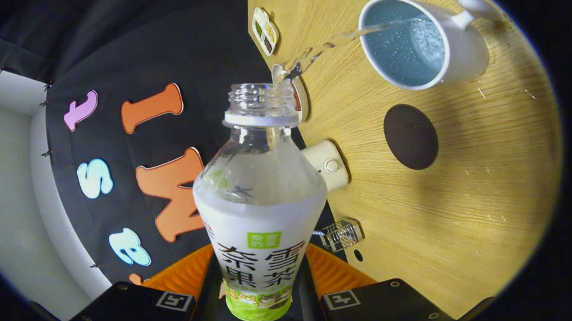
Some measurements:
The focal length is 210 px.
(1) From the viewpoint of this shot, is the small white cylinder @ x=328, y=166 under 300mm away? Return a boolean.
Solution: false
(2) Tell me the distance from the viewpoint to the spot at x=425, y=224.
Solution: 266mm
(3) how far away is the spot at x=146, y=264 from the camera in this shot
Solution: 664mm
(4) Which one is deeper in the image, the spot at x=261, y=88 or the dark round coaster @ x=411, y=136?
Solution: the dark round coaster @ x=411, y=136
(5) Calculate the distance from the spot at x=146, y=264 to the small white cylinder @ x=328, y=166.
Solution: 902mm
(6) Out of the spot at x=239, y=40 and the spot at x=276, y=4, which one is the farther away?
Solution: the spot at x=239, y=40
